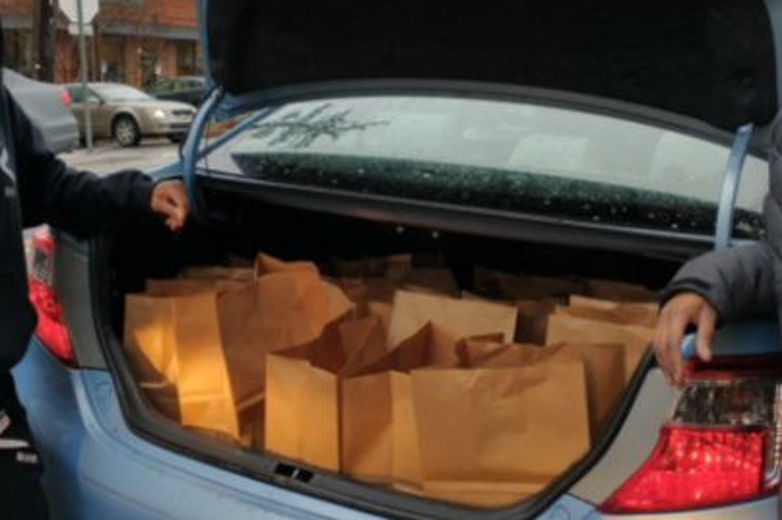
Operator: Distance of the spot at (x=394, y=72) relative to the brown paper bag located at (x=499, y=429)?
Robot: 1.00 meters
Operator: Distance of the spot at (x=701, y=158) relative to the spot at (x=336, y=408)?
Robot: 0.88 meters
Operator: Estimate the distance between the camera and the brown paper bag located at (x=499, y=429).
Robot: 2.09 meters
